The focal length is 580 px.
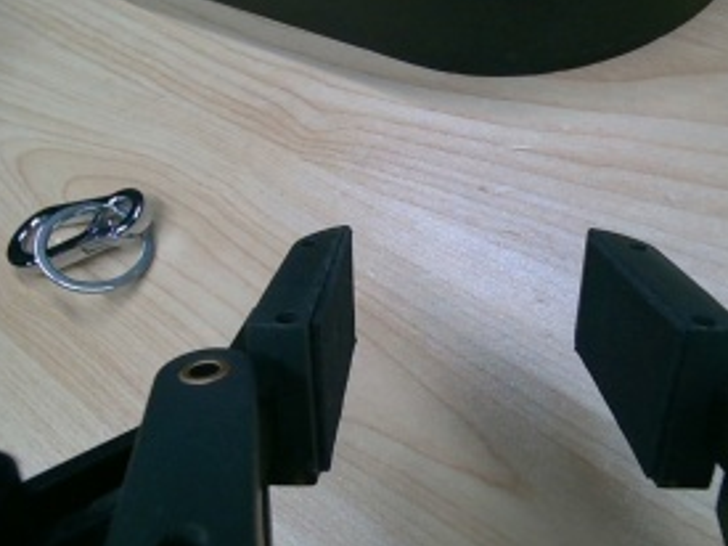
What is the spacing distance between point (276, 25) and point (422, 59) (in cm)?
6.6

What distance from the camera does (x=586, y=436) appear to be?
0.387 feet

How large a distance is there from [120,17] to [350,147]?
0.138 m

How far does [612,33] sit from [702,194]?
0.055 metres

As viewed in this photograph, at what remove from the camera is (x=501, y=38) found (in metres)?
0.159

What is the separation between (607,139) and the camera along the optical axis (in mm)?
151

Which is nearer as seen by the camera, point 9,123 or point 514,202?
point 514,202

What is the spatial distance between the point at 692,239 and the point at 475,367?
61mm

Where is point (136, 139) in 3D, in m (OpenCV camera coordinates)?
(-0.078, -0.046, 0.204)

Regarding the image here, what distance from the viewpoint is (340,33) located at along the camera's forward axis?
196 millimetres

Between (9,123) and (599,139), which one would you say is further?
(9,123)

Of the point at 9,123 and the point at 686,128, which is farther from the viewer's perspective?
the point at 9,123

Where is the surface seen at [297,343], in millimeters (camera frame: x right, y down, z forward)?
(-8, 9, 75)

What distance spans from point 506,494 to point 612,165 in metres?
0.087

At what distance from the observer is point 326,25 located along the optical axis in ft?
0.647

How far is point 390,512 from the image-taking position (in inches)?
4.82

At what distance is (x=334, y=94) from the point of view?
0.618 feet

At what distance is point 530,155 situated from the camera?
0.156m

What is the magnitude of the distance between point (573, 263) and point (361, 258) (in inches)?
2.15

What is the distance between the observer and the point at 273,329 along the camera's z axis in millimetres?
75

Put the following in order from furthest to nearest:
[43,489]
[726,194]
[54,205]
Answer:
[54,205] → [726,194] → [43,489]

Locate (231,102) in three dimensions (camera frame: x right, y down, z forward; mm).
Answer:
(-45, -59, 200)

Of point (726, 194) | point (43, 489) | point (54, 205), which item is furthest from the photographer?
point (54, 205)
